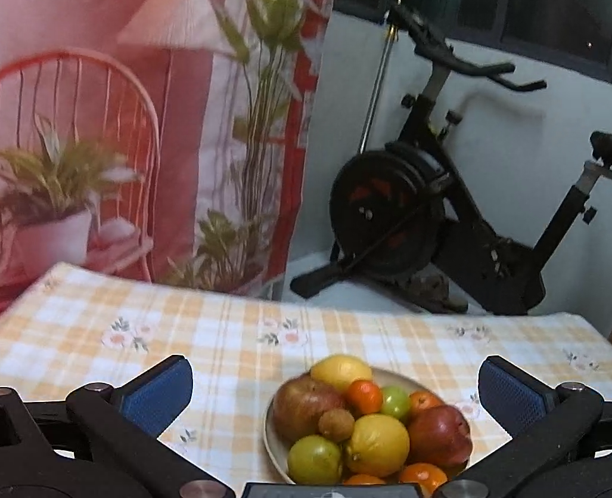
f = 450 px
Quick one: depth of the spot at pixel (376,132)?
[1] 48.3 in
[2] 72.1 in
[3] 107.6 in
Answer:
2
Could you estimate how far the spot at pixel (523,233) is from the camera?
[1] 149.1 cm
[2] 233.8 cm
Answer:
1
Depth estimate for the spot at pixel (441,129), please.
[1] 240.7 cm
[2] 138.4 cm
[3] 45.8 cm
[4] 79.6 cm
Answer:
2
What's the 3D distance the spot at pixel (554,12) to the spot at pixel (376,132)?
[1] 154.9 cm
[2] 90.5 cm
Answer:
2
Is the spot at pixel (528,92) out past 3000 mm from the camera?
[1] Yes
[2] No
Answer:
2
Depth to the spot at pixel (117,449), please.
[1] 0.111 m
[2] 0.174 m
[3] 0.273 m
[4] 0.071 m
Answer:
4
